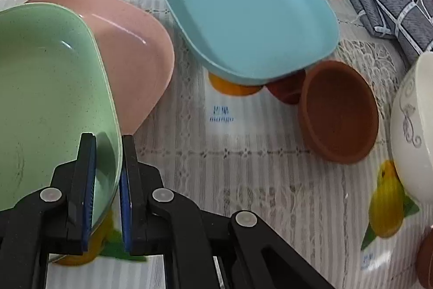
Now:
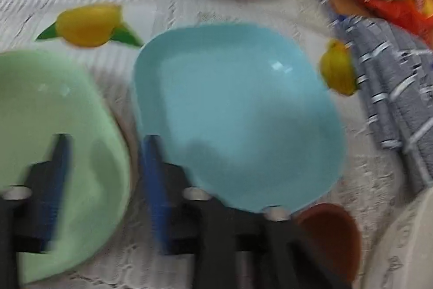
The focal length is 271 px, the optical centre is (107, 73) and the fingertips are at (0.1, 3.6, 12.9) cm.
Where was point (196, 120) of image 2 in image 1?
[215, 20]
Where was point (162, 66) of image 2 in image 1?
out of view
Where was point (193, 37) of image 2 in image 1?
out of view
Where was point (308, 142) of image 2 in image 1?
[307, 23]
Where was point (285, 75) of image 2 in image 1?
out of view
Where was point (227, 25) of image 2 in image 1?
out of view
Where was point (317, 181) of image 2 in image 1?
[320, 48]
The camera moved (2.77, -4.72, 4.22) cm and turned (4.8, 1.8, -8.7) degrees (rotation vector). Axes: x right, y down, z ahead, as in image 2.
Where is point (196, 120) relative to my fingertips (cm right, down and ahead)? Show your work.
Same point in image 1: (215, 20)
Lens distortion: too large to triangulate
Depth ≈ 17.1 cm
Right of the camera ≈ 5.9 cm
Down from the camera ≈ 3.1 cm
From the fingertips = (right, down, depth) − fingertips = (5.9, 3.1, 17.1) − (0.1, 3.6, 12.9) = (5.8, -0.5, 4.2) cm
Between the fingers? no
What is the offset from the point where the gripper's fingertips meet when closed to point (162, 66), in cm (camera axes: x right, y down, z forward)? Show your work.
Same point in image 1: out of view, so can't triangulate
Depth ≈ 18.8 cm
Right of the camera = (x − centre x) × depth ÷ focal length = (162 − 107) × 18.8 ÷ 271 = 3.8 cm
Down from the camera = (y − centre y) × depth ÷ focal length = (66 − 73) × 18.8 ÷ 271 = -0.5 cm
From the fingertips = (right, down, depth) − fingertips = (3.8, -0.5, 18.8) − (0.1, 3.6, 12.9) = (3.7, -4.1, 5.9) cm
Between the fingers? no
